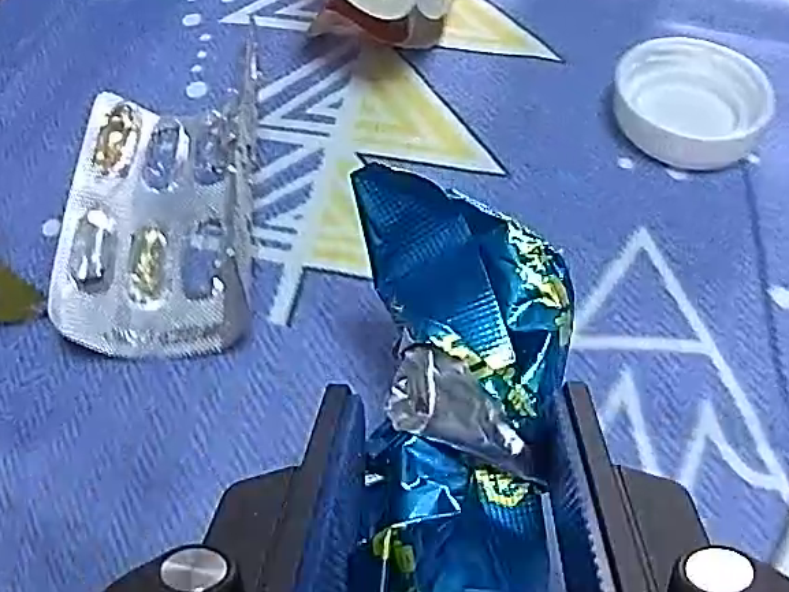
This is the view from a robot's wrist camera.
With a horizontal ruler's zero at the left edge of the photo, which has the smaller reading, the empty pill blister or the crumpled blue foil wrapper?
The empty pill blister
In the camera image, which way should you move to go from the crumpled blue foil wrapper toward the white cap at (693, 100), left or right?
Right
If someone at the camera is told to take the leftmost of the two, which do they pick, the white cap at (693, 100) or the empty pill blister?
The empty pill blister
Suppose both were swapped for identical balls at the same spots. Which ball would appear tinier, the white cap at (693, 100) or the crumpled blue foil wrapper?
The white cap
